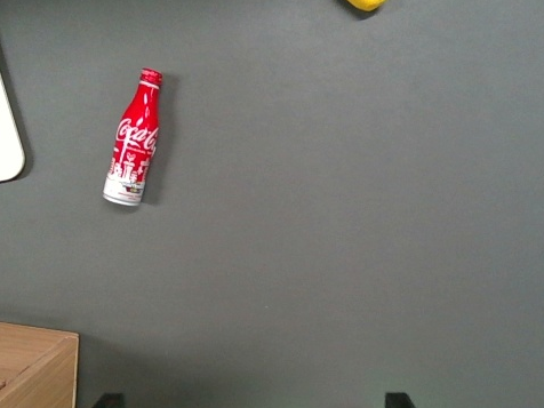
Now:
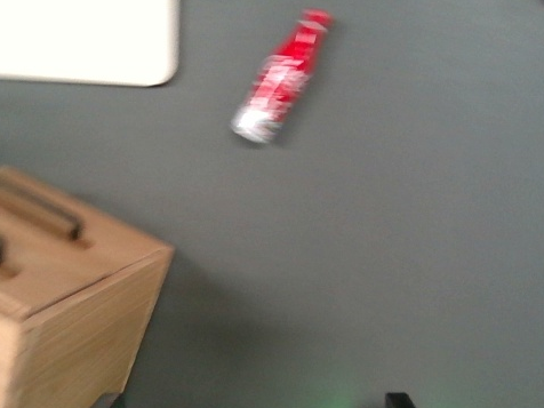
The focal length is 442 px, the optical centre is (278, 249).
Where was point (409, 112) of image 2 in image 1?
[264, 139]
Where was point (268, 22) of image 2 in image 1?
[105, 91]
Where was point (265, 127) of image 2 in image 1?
[129, 190]
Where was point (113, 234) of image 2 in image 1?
[8, 339]
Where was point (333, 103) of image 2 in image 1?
[191, 150]
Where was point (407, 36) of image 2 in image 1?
[239, 72]
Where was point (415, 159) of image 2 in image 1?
[283, 180]
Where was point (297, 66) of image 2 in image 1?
[139, 126]
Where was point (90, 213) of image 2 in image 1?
out of view
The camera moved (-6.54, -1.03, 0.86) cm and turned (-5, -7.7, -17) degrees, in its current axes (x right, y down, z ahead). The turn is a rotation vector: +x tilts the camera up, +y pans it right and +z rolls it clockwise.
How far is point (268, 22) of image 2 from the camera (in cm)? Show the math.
In image 1: (105, 91)
Lens distortion: small
With the camera's turn undone = (105, 91) rotated by (5, 7.7, 17) degrees = (223, 17)
Parallax in x = 223 - 268 = -45 px
Pixels from centre = 223 - 278 = -55 px
Depth = (focal length * move right - pixels from centre * move ahead) / parallax = (442 * (-6.54) - (-55) * 0.86) / (-45) = (-2890.68 - (-47.3)) / (-45) = -2843.38 / (-45) = 63.2 cm
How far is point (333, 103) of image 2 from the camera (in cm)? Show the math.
In image 1: (191, 150)
Lens distortion: small
With the camera's turn undone = (191, 150) rotated by (5, 7.7, 17) degrees = (288, 98)
Parallax in x = 288 - 333 = -45 px
Pixels from centre = 288 - 278 = 10 px
Depth = (focal length * move right - pixels from centre * move ahead) / parallax = (442 * (-6.54) - 10 * 0.86) / (-45) = (-2890.68 - 8.6) / (-45) = -2899.28 / (-45) = 64.4 cm
